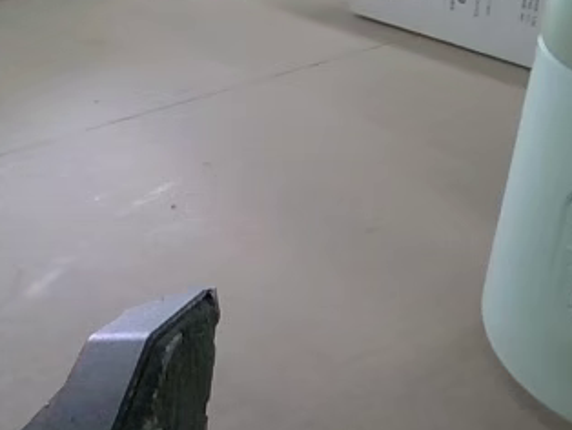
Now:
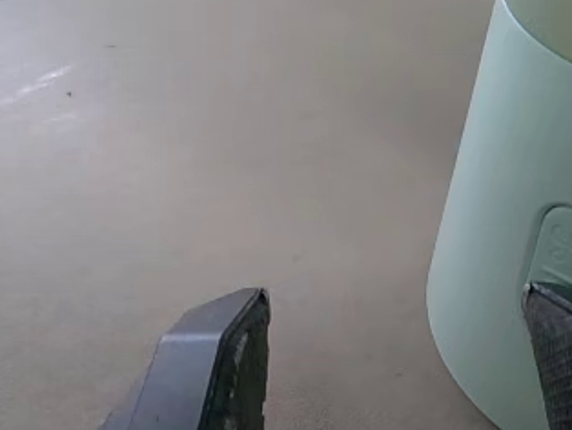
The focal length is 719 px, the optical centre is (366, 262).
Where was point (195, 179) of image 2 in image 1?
[277, 285]
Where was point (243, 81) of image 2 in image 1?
[320, 196]
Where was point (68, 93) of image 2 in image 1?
[172, 206]
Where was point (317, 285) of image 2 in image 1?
[378, 382]
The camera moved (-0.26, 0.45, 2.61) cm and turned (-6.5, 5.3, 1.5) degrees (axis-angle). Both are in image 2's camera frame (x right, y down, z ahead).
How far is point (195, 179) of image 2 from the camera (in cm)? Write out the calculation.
In image 1: (277, 285)
Lens distortion: small
Corrected for the turn = (277, 285) rotated by (6.5, -5.3, -1.5) degrees = (208, 206)
Parallax in y = 206 - 179 = 27 px
Pixels from centre = 206 - 262 = -56 px
Depth = (focal length × move down - pixels from centre × move ahead) / parallax = (719 × 0.45 - (-56) × 2.61) / 27 = (323.55 - (-146.16)) / 27 = 469.71 / 27 = 17.4 cm
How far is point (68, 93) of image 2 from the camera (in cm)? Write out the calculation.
In image 1: (172, 206)
Lens distortion: small
Corrected for the turn = (172, 206) rotated by (6.5, -5.3, -1.5) degrees = (92, 126)
Parallax in y = 126 - 93 = 33 px
Pixels from centre = 126 - 262 = -136 px
Depth = (focal length × move down - pixels from centre × move ahead) / parallax = (719 × 0.45 - (-136) × 2.61) / 33 = (323.55 - (-354.96)) / 33 = 678.51 / 33 = 20.6 cm
